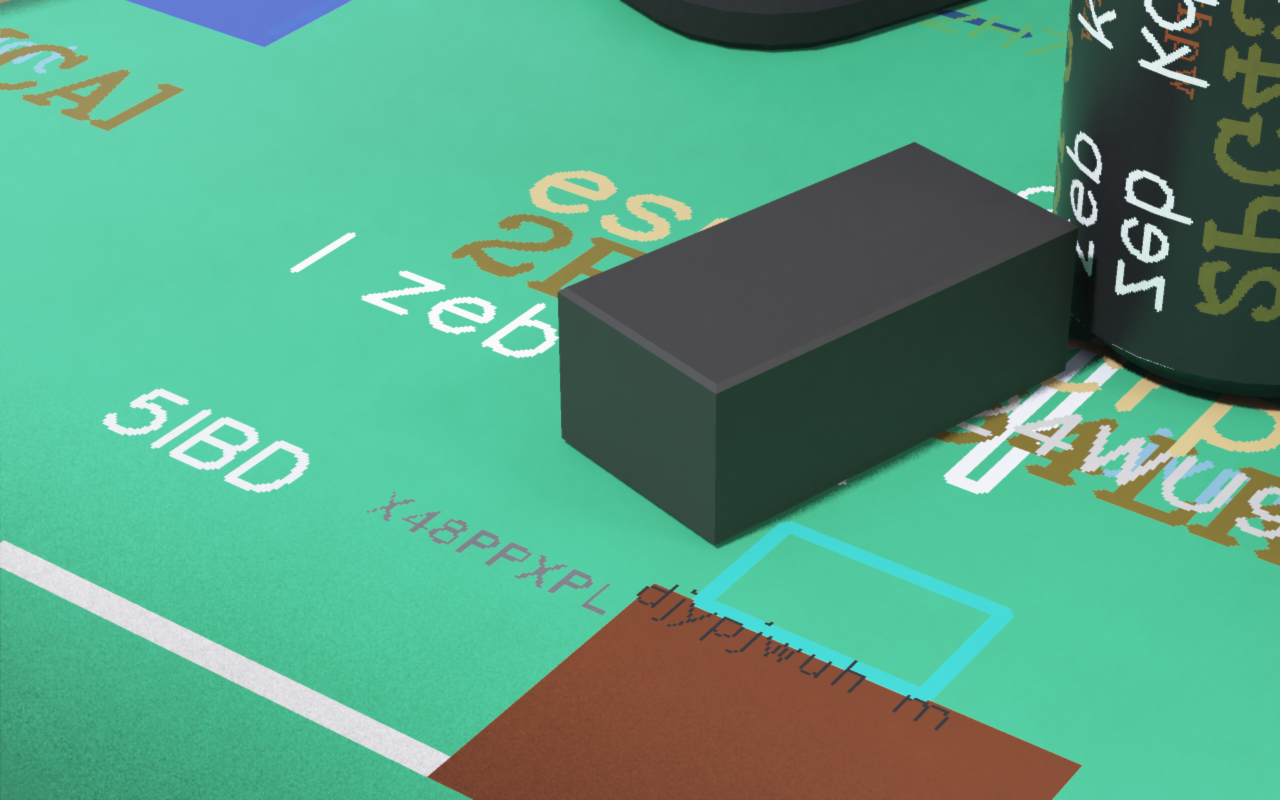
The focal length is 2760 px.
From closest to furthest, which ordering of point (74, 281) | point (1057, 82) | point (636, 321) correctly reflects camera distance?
point (636, 321)
point (74, 281)
point (1057, 82)

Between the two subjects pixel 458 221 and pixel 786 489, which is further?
pixel 458 221

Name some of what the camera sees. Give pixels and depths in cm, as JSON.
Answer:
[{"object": "box", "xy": [813, 337], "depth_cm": 36.4}]

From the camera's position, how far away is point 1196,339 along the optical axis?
389 millimetres

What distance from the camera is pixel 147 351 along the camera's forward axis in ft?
1.35

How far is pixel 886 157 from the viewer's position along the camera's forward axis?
0.41 metres

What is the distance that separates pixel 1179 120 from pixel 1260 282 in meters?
0.03

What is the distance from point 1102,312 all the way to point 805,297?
51 millimetres

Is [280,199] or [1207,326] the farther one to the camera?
[280,199]

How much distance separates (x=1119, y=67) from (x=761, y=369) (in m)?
0.07

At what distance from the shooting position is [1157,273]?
387 millimetres

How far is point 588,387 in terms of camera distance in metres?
0.38

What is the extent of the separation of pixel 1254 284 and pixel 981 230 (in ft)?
0.12

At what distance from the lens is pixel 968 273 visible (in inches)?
14.88

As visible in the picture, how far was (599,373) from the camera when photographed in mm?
374

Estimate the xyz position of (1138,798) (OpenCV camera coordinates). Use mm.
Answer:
(59, 47, 326)

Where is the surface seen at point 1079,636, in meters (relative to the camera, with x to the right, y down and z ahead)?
(0.056, 0.030, 0.351)

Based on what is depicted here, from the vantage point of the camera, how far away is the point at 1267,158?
14.58 inches
